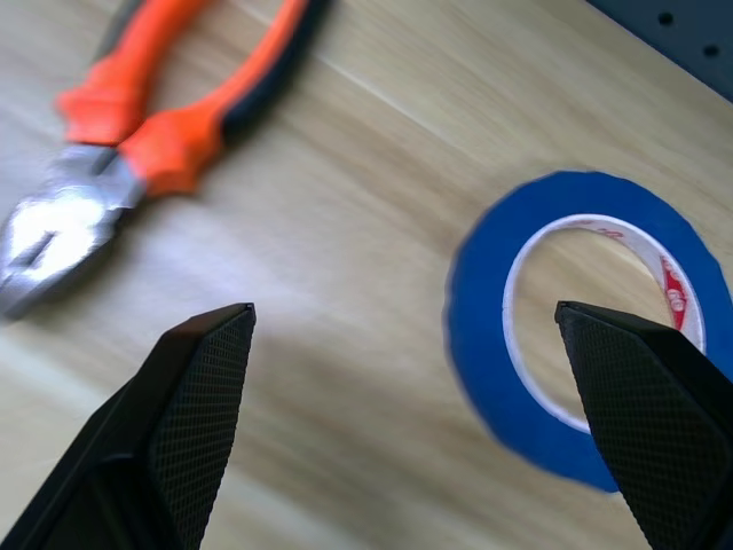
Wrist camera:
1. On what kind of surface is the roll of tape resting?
The roll of tape is resting on a light wood-grain surface.
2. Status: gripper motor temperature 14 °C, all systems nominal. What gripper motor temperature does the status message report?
The reported gripper motor temperature is 14 °C.
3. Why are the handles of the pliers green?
They are orange and black, not green.
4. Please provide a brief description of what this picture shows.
The picture shows a pair of pliers with orange and black handles and a roll of blue tape on a light wood-grain surface, with two dark gripper fingers in the foreground.
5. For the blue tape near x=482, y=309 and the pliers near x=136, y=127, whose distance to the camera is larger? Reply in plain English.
When the blue tape near x=482, y=309 and the pliers near x=136, y=127 are compared by camera distance, the farther is the blue tape.
